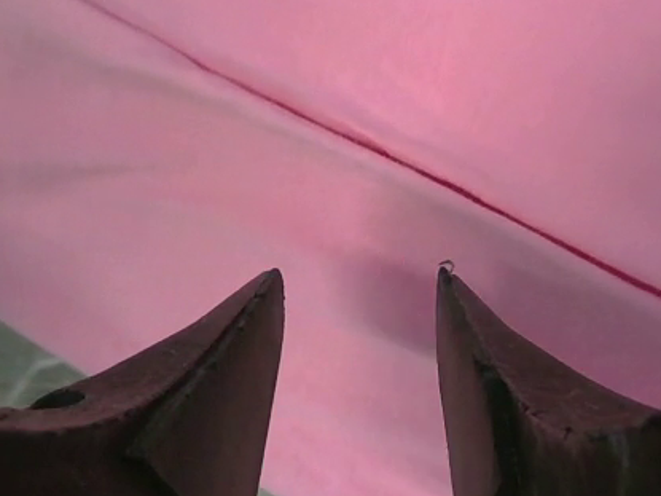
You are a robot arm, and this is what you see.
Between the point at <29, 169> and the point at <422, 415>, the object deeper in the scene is the point at <29, 169>.
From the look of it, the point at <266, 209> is 0.193 metres from the camera.
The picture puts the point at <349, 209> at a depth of 0.182 metres.
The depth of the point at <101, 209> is 0.219 metres.
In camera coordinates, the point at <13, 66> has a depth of 0.217 metres.
